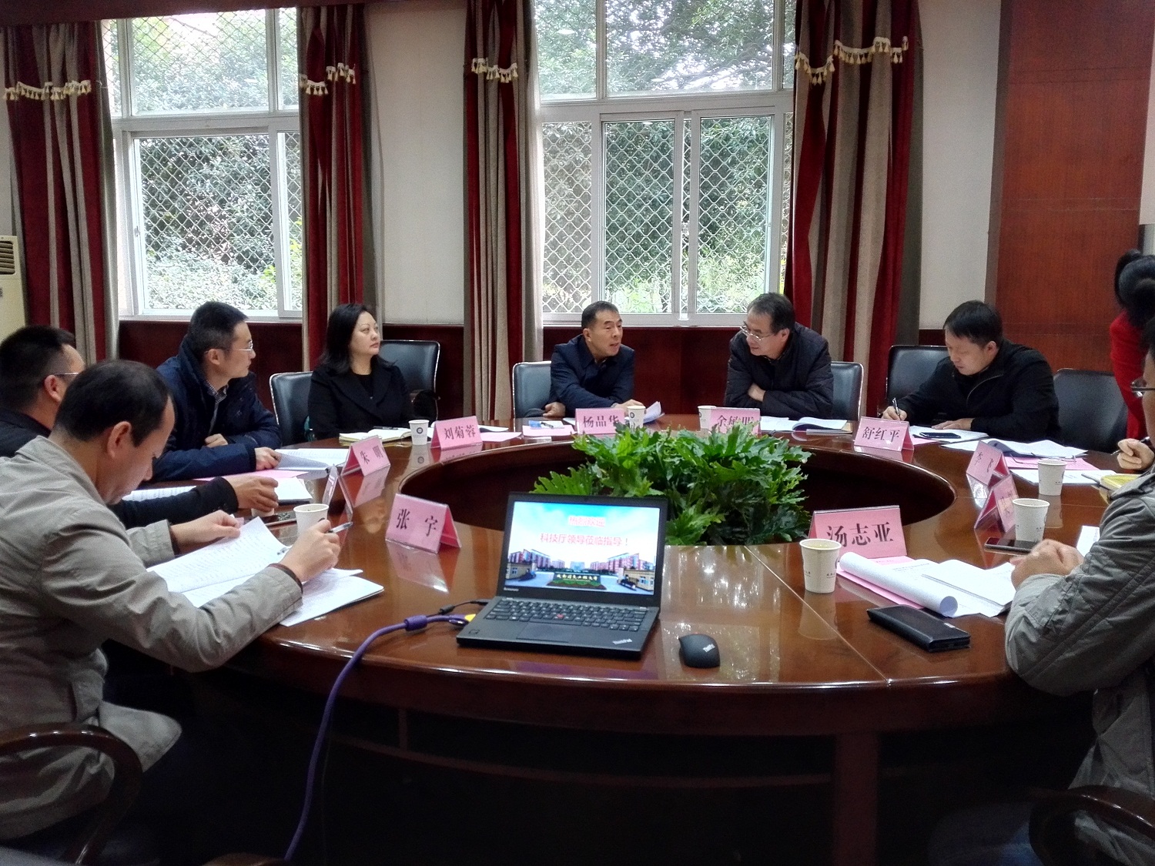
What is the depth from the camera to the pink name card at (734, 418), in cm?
404.4
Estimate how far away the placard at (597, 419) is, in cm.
407.6
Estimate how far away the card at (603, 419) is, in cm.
407.6
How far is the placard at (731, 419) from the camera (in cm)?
404.4
